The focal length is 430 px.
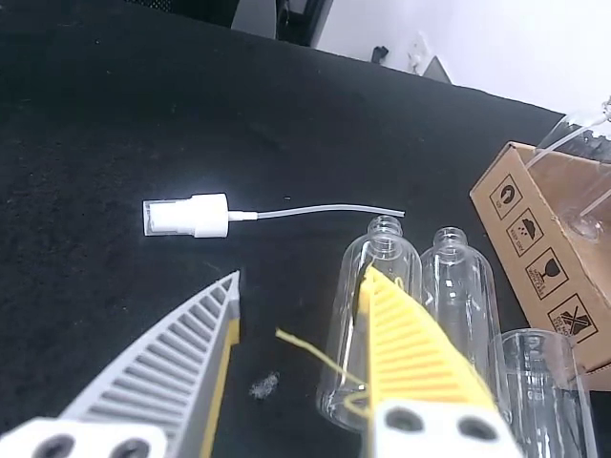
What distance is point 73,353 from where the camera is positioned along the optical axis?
0.178 m

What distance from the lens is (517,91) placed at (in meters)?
1.129

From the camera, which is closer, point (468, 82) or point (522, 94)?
point (522, 94)

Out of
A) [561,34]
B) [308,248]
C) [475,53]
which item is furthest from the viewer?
[475,53]

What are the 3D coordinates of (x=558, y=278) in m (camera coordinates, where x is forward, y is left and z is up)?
(0.246, -0.149, -0.031)

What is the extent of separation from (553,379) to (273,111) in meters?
0.242

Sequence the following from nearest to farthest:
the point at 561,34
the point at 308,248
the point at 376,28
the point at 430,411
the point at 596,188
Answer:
the point at 430,411 < the point at 308,248 < the point at 596,188 < the point at 561,34 < the point at 376,28

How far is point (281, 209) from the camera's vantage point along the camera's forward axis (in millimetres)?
262

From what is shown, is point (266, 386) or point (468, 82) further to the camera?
point (468, 82)

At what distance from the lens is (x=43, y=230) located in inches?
8.23

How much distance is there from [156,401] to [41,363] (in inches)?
4.56

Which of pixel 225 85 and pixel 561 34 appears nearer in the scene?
pixel 225 85

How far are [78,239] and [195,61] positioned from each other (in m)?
0.187

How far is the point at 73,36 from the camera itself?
0.315 m

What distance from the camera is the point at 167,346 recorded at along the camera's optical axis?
98 mm

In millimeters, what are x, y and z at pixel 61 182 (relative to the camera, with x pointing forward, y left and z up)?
(230, 123, 22)

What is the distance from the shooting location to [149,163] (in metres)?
0.256

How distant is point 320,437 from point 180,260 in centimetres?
10.5

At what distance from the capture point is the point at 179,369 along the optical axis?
0.304 ft

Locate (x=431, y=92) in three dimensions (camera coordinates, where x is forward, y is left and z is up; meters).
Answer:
(0.418, -0.132, 0.126)

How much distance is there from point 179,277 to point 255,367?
58 mm

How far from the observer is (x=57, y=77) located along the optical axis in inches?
11.11
